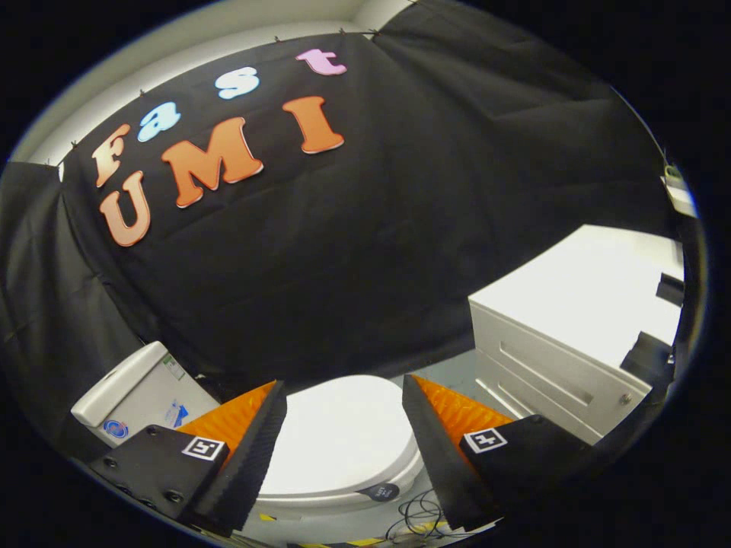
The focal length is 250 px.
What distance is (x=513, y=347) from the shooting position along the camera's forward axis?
1.099 ft

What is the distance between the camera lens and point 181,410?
384 mm

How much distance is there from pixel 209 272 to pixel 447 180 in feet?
3.580

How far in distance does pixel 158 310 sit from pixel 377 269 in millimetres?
1087

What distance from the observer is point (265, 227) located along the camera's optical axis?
0.893 m

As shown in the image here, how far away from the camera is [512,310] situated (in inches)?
13.27

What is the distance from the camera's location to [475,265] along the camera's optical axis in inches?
41.97

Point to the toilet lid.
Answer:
[342, 434]

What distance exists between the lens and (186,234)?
82.2cm

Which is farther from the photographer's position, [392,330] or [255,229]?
[392,330]

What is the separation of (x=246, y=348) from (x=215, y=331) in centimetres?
17.4

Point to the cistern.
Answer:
(141, 396)

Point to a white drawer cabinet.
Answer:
(572, 342)

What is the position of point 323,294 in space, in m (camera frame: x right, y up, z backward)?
(-0.173, -0.095, -1.015)

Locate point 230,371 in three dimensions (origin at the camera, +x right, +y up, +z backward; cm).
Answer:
(-70.6, -59.3, -108.3)

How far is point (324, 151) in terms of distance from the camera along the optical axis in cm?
84.8

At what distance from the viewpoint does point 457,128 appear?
84.1 cm

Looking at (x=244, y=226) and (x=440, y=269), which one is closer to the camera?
(x=244, y=226)

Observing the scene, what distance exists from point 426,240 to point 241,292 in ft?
2.663
